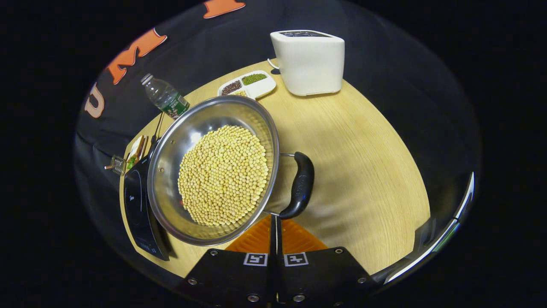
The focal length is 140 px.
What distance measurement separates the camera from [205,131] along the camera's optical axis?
0.790 feet

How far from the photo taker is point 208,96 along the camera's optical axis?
1.182 ft

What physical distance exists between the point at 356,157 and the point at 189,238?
0.881ft

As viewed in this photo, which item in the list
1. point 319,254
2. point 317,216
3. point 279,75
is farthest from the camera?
point 279,75

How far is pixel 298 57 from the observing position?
0.516 ft

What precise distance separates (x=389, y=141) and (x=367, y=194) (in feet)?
0.373

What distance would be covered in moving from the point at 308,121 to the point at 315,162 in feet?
0.283

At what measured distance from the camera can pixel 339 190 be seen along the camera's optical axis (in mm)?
164

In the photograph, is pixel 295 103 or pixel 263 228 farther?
pixel 295 103

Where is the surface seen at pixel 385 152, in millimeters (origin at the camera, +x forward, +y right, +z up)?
(165, 179, 8)

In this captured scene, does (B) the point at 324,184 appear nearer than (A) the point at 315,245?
No

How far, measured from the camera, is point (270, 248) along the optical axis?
0.252 ft

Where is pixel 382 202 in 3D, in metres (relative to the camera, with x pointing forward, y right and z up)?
(0.137, 0.153, -0.072)

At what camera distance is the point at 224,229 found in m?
0.148

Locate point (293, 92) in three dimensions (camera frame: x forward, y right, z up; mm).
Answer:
(238, 39, 145)

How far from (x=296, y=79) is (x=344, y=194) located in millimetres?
226

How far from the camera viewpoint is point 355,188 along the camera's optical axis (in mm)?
158

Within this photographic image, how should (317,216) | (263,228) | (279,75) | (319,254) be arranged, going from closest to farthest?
1. (319,254)
2. (263,228)
3. (317,216)
4. (279,75)

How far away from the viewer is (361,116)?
203 millimetres

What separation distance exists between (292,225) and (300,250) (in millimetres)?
37

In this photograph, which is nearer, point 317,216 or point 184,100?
point 317,216

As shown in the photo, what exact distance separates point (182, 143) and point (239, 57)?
0.433 meters

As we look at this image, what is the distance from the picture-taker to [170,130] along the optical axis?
21.0cm
